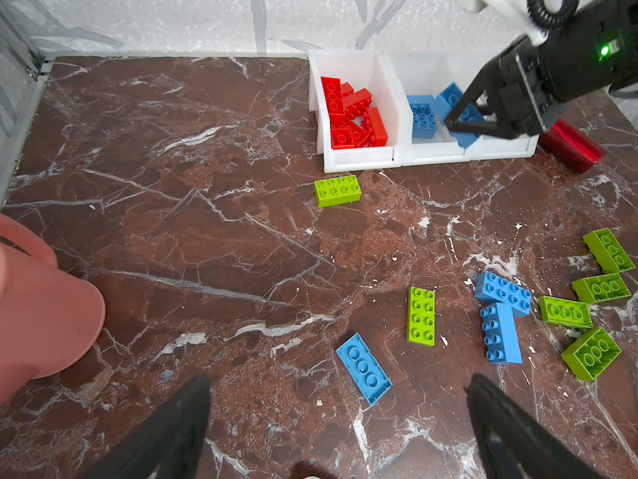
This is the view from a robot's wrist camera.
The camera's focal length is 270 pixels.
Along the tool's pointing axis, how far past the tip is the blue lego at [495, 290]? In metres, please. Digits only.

0.223

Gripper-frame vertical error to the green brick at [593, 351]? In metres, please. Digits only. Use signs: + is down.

0.184

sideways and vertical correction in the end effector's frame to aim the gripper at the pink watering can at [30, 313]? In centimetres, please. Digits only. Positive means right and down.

-24.6, 5.9

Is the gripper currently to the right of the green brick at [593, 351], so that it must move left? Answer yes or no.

no

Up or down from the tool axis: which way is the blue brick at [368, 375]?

down

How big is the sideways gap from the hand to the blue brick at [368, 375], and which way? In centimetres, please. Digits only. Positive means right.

3.5

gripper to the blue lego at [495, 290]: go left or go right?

right

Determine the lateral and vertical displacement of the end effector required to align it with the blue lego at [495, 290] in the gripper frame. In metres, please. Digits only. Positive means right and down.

0.210, 0.127

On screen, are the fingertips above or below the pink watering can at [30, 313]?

below

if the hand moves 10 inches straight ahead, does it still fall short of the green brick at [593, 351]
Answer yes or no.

no

